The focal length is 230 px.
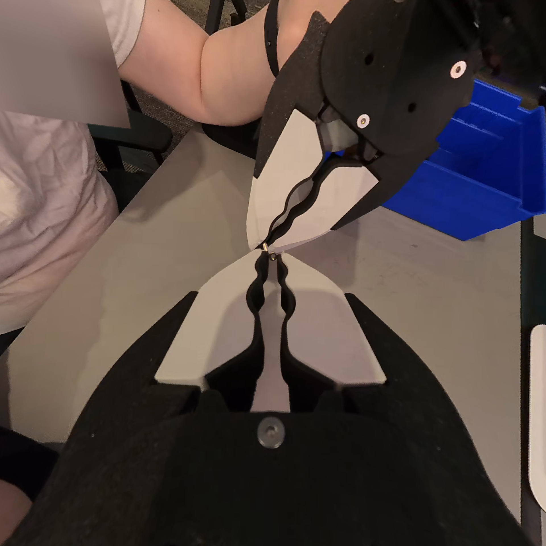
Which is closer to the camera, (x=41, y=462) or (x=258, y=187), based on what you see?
(x=258, y=187)

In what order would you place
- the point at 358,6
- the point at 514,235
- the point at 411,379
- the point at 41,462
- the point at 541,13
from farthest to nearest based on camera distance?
the point at 514,235
the point at 41,462
the point at 358,6
the point at 411,379
the point at 541,13

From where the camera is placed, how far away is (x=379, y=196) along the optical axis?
14.0 cm

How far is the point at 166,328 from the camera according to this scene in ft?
0.252

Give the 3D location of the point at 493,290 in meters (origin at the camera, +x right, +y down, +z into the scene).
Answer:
(0.331, 0.026, 0.345)

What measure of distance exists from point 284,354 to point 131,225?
315 millimetres

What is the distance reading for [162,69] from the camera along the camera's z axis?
28.5 cm

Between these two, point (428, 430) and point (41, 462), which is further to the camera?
point (41, 462)

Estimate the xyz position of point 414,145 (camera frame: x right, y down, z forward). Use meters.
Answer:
(0.074, -0.067, 0.120)

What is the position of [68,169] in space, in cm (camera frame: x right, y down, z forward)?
(-27.3, -13.8, 30.7)

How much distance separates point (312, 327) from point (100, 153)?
0.707 m

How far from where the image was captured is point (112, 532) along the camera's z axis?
0.037 m

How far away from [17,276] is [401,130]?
433mm

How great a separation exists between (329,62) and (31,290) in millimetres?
425

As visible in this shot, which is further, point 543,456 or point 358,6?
point 543,456

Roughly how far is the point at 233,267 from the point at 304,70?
0.097 m

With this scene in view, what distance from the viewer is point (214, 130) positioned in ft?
1.180

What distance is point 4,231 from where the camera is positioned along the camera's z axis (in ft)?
0.803

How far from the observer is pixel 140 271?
28.6 cm

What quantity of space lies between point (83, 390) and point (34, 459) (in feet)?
0.191

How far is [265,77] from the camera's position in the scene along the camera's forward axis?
246 mm

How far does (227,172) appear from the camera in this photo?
13.95 inches

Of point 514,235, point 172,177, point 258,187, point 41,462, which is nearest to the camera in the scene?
point 258,187
